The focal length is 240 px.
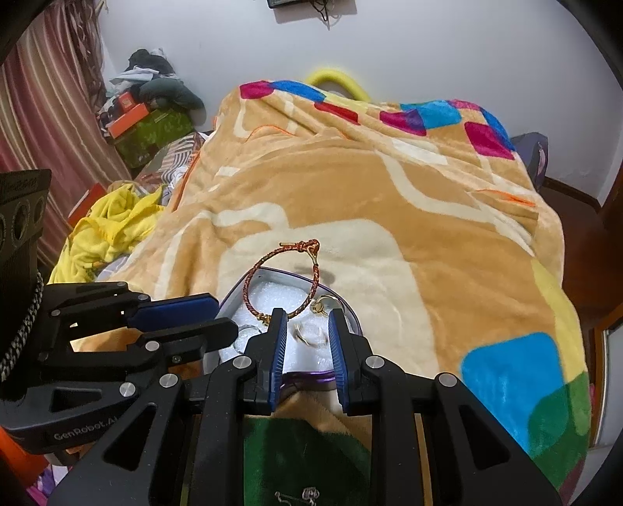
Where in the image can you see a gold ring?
[324, 304]

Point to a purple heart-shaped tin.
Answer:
(348, 313)

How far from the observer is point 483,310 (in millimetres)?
144

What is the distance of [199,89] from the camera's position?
123.8 cm

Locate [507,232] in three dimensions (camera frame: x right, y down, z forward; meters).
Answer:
(0.229, -0.029, 0.198)

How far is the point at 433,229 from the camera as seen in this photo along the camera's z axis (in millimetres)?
198

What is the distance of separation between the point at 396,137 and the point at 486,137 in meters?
0.222

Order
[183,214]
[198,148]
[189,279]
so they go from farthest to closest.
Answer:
[198,148]
[183,214]
[189,279]

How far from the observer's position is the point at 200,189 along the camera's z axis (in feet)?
1.505

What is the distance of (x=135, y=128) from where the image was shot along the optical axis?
3.500 feet

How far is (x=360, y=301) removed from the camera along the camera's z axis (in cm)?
17.9

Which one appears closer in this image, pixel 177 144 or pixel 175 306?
pixel 175 306

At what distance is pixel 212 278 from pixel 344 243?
12.5 centimetres

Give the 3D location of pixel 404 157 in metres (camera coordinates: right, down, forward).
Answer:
(0.184, -0.184, 0.385)

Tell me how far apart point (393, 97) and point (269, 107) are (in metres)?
0.920

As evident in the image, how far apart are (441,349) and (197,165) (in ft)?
1.884

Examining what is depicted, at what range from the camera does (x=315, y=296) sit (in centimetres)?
16.1

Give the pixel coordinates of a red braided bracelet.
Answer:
[272,272]

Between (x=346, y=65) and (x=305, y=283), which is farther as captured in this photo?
(x=346, y=65)

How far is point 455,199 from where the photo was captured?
8.55 inches
